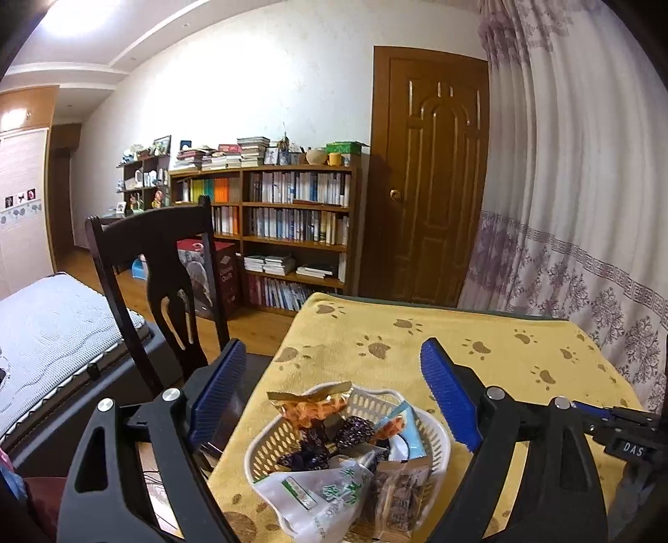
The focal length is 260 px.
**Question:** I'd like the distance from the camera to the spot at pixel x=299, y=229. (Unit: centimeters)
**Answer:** 177.4 centimeters from the camera.

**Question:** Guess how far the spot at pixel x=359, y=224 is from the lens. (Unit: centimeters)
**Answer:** Approximately 179.3 centimeters.

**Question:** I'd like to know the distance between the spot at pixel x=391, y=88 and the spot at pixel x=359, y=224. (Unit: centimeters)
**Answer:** ~103.8 centimeters

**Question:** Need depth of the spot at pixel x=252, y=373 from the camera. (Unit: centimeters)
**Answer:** Roughly 75.4 centimeters.

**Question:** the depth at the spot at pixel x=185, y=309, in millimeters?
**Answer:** The camera is 658 millimeters from the spot at pixel x=185, y=309.

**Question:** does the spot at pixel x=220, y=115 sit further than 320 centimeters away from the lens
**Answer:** No

